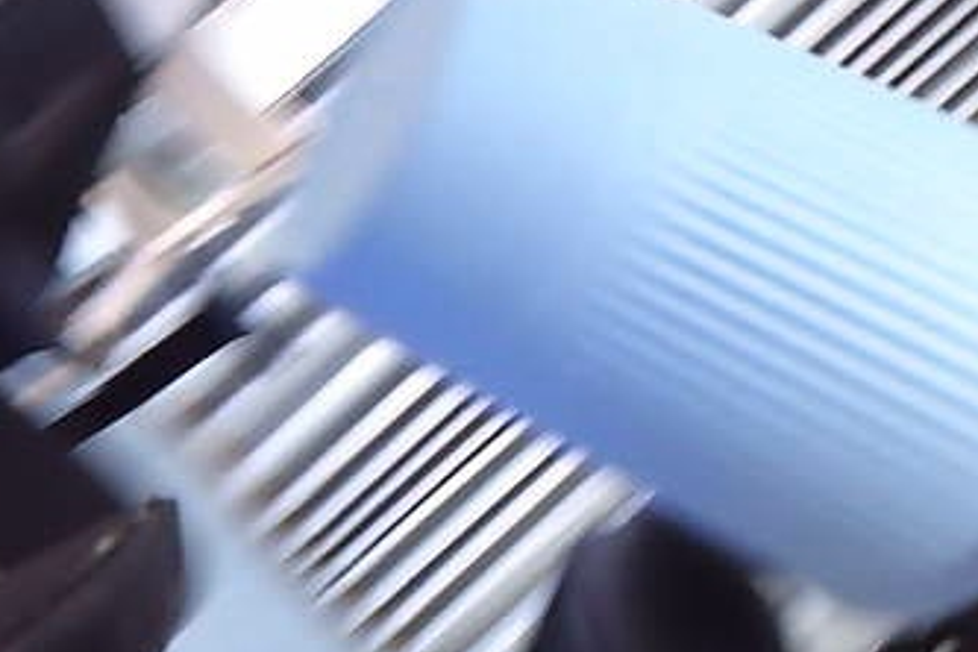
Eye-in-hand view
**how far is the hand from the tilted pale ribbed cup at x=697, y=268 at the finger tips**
about 5.7cm

